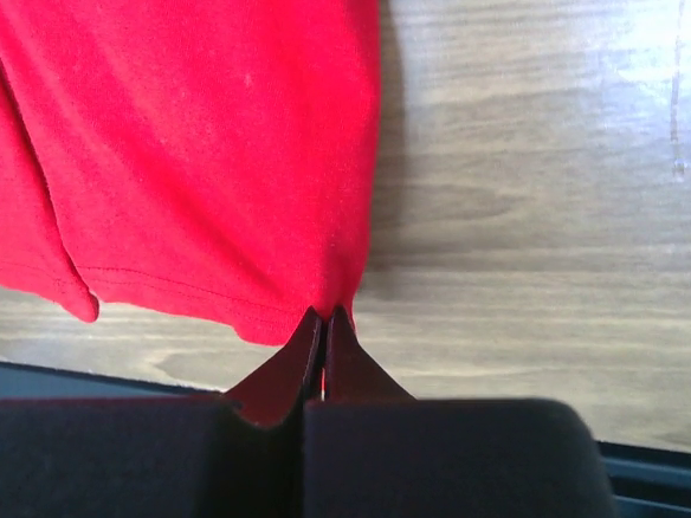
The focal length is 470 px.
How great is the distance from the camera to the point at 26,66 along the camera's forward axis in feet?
0.463

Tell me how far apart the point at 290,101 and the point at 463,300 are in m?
0.091

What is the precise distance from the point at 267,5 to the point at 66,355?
0.268 metres

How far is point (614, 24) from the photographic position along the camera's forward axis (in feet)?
0.340

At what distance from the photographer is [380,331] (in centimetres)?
18.8

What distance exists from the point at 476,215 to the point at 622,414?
10.3cm

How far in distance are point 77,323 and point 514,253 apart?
23.6 centimetres

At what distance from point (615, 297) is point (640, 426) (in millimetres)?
66

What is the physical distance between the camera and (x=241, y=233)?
0.494 feet

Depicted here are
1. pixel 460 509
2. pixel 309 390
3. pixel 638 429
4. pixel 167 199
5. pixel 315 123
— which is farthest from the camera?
pixel 638 429

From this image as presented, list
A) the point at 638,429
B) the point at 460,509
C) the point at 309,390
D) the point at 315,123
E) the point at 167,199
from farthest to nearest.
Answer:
the point at 638,429 → the point at 167,199 → the point at 315,123 → the point at 309,390 → the point at 460,509

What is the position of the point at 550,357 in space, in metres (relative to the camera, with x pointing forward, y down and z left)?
(0.169, 0.036, -0.075)

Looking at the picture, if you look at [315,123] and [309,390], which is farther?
[315,123]

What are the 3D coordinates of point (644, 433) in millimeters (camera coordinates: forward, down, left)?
(178, 68, -116)

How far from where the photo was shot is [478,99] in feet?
0.402

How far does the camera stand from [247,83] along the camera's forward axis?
0.120m

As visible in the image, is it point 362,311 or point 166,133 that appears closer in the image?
point 166,133

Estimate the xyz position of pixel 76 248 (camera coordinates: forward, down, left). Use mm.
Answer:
(181, -4, 106)

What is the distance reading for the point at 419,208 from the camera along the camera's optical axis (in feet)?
0.487

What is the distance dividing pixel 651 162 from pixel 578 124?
22 mm

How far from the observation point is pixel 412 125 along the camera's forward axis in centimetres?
13.2

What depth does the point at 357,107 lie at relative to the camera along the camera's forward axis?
11.6 centimetres

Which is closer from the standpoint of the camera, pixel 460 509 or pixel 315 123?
pixel 460 509
